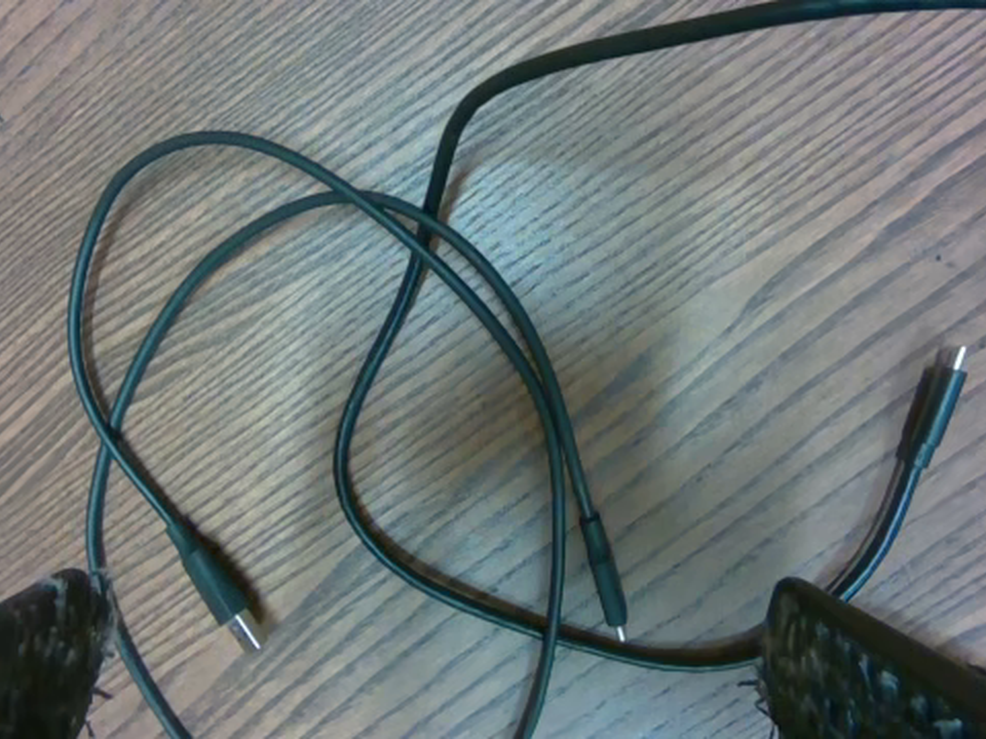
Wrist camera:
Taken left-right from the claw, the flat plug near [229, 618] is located 7 centimetres to the left.
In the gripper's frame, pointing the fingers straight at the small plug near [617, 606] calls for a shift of 5 centimetres to the right and 8 centimetres down.
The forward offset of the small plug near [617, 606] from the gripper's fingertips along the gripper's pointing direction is 8 centimetres.
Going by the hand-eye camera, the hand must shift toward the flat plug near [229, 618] down.
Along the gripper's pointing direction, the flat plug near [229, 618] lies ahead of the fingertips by 9 centimetres.
